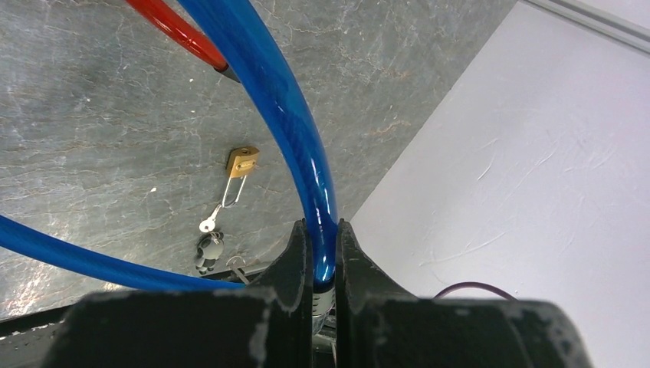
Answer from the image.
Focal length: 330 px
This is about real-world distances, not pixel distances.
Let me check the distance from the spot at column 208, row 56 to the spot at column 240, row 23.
approx. 158 millimeters
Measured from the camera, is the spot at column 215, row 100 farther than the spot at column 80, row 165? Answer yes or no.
yes
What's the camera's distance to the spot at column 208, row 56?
approx. 217 millimeters
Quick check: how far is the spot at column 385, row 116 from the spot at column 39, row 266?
approx. 460 millimeters
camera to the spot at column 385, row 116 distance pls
approx. 540 millimeters
